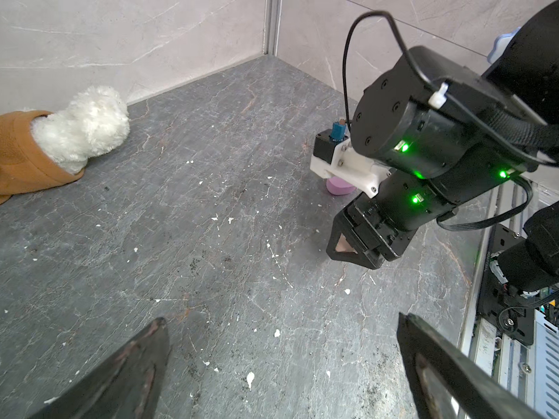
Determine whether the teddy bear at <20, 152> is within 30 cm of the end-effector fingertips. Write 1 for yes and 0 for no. 0
